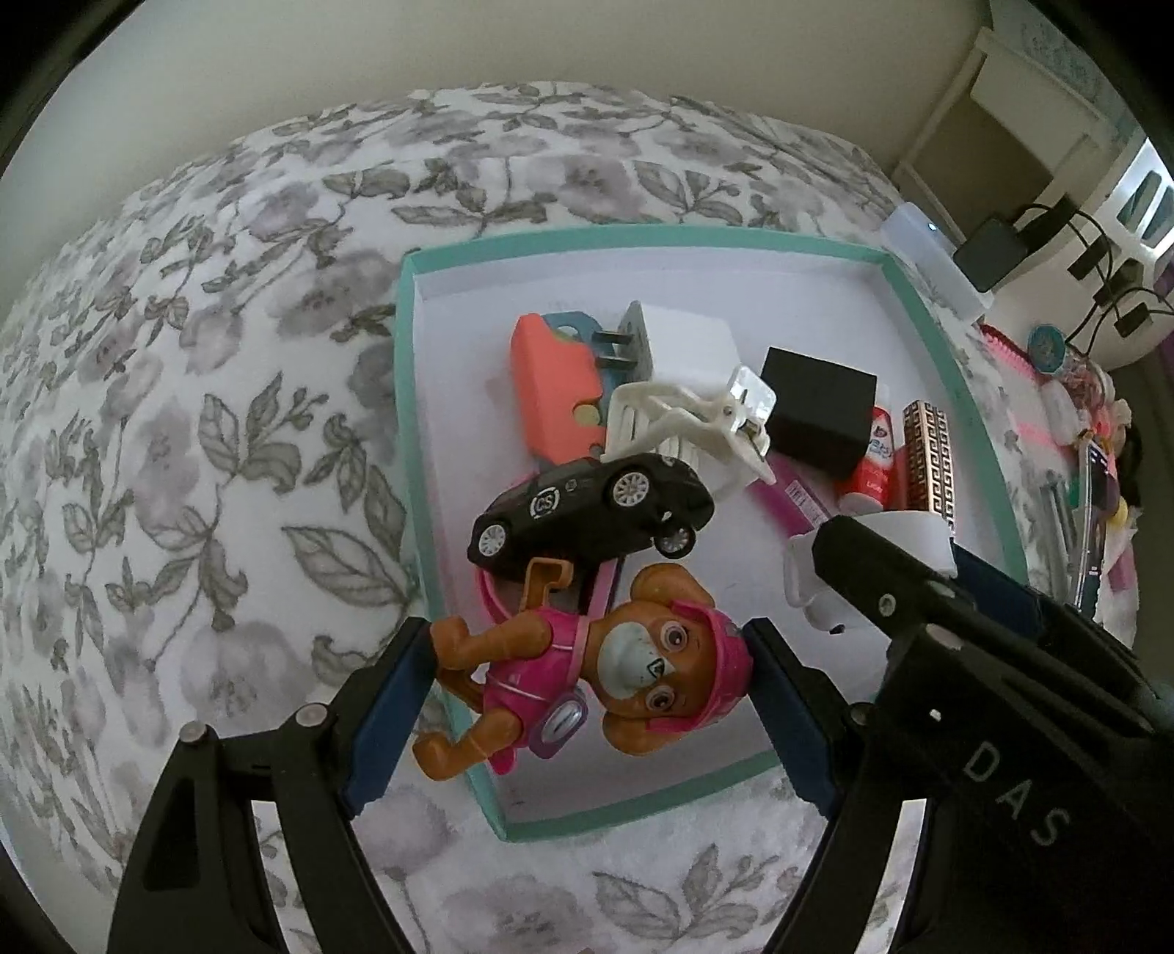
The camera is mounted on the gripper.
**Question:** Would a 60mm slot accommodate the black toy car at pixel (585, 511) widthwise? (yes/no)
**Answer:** Yes.

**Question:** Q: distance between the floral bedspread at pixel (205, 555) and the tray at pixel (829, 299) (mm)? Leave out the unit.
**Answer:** 358

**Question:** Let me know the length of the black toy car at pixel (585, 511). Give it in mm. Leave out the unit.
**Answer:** 70

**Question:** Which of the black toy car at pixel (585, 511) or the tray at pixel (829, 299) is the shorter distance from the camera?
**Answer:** black toy car

